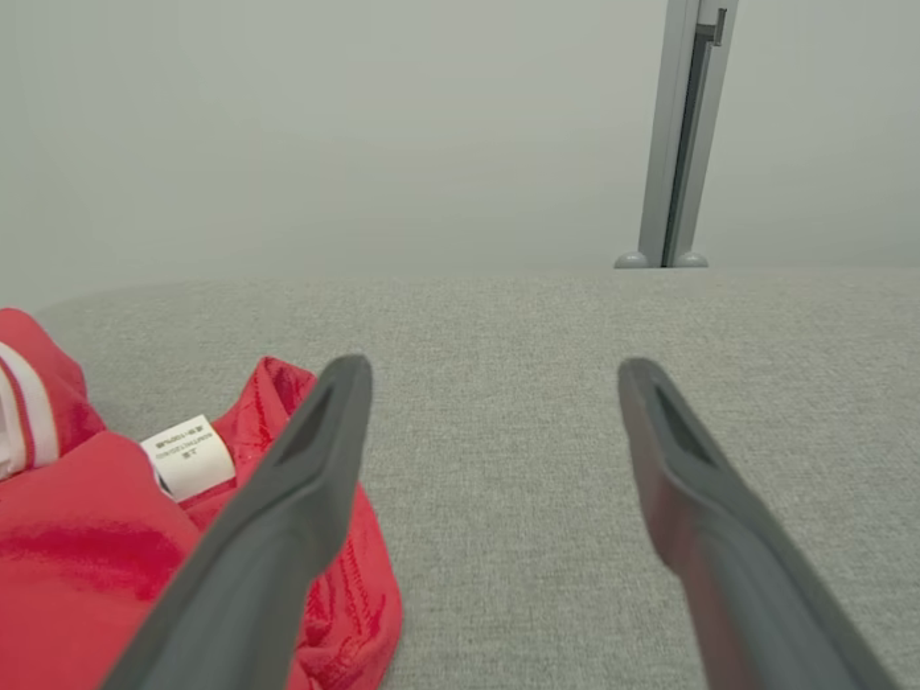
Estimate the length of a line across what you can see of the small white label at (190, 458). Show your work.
True span ≈ 2.9 cm
Endpoints: (175, 425), (204, 489)
Span in pixels = √((204 - 175)² + (489 - 425)²) = 70 px
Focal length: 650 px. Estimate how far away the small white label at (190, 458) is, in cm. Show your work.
Distance from the camera = focal length · true span / span in pixels = 650 · 2.9 / 70 = 26.9 cm
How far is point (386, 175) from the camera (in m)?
0.703
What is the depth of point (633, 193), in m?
0.717
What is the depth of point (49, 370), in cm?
24.9
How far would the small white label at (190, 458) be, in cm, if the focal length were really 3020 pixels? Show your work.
Distance from the camera = focal length · true span / span in pixels = 3020 · 2.9 / 70 = 125.1 cm
